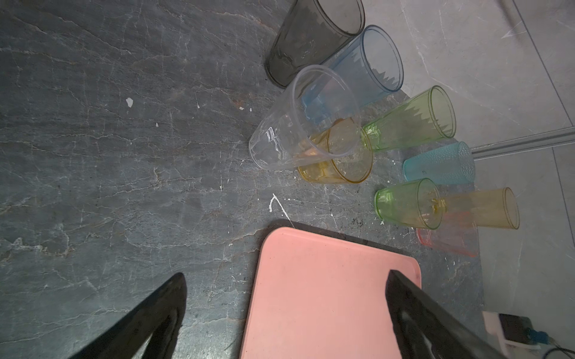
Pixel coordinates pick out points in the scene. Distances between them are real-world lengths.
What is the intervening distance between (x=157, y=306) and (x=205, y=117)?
0.229 m

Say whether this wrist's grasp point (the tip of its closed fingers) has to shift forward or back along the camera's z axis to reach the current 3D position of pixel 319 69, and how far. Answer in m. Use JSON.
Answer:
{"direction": "forward", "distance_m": 0.096}

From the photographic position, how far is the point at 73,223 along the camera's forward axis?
0.188 m

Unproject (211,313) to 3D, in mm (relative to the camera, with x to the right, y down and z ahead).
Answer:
(-88, 154, 232)

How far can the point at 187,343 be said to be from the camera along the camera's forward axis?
0.216m

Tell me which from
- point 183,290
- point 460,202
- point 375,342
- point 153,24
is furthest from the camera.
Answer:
point 460,202

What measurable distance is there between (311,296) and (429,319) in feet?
0.867

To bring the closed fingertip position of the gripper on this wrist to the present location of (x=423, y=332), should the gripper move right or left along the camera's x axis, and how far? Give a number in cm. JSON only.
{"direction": "right", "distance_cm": 4.8}

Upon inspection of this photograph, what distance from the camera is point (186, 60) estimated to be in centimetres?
26.4

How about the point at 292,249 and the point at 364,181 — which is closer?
the point at 292,249

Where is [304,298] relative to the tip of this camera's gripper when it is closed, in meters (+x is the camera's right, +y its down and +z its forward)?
(0.026, 0.123, 0.199)

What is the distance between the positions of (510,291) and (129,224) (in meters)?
0.968

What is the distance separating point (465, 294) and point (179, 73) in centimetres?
81.0

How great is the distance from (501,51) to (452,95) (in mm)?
138

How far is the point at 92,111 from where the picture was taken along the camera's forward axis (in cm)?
20.8

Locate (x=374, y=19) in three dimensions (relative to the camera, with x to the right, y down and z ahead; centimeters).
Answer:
(18.7, -30.3, 43.3)

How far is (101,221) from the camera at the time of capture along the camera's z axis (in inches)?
7.77

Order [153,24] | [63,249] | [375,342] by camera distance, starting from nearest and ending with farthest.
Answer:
[63,249], [153,24], [375,342]

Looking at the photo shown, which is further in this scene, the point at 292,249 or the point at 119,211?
the point at 292,249

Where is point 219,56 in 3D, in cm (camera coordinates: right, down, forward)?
(-9.8, -15.4, 29.0)

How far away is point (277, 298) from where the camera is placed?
27.1 cm

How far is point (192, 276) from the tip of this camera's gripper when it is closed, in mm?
183

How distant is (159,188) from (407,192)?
37.3 cm

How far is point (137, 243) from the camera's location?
8.23 inches

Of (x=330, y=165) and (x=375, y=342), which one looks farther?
(x=375, y=342)

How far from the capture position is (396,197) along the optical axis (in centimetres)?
36.4

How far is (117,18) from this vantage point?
0.232 meters
